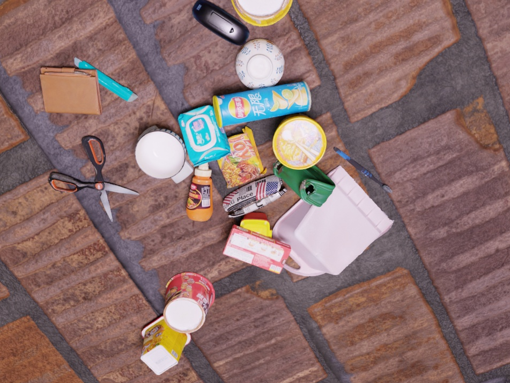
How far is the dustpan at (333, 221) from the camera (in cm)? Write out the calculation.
Opposite edges: (285, 268), (366, 193)
True size across the view ≈ 28.7 cm
Apparent size = √((366 − 285)² + (268 − 193)²) = 110 px
Focal length ≈ 490 px
Depth = focal length × true size ÷ apparent size = 490 × 28.7 ÷ 110 = 127.8 cm
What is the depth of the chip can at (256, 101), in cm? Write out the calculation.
Opposite edges: (214, 112), (310, 96)
True size across the view ≈ 21.8 cm
Apparent size = √((310 − 214)² + (112 − 96)²) = 97 px
Depth = focal length × true size ÷ apparent size = 490 × 21.8 ÷ 97 = 110.1 cm
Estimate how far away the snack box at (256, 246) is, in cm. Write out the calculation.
Opposite edges: (227, 239), (285, 260)
True size across the view ≈ 15.1 cm
Apparent size = √((285 − 227)² + (260 − 239)²) = 62 px
Depth = focal length × true size ÷ apparent size = 490 × 15.1 ÷ 62 = 119.3 cm
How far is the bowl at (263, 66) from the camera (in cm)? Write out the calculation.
Opposite edges: (259, 38), (259, 88)
True size across the view ≈ 11.1 cm
Apparent size = 88 − 38 = 50 px
Depth = focal length × true size ÷ apparent size = 490 × 11.1 ÷ 50 = 108.8 cm
